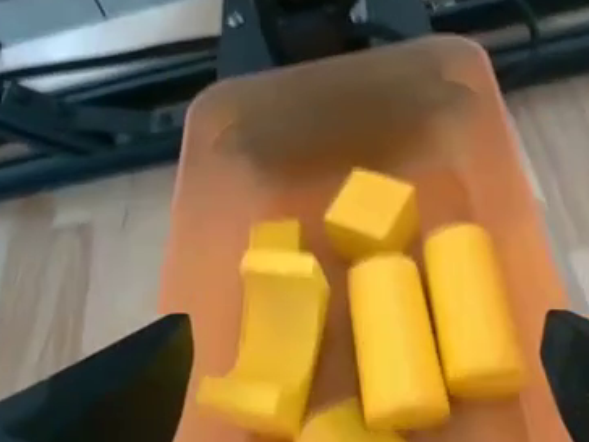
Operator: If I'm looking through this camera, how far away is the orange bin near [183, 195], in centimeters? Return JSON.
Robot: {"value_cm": 22.7}
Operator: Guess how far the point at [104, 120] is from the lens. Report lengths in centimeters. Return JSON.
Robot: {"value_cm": 30.9}
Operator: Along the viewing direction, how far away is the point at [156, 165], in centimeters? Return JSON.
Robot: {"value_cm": 32.1}
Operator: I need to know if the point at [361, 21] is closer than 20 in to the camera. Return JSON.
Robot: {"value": true}
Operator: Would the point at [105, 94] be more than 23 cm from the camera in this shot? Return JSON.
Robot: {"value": true}
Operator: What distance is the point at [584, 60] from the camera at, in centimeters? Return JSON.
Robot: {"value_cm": 27.9}
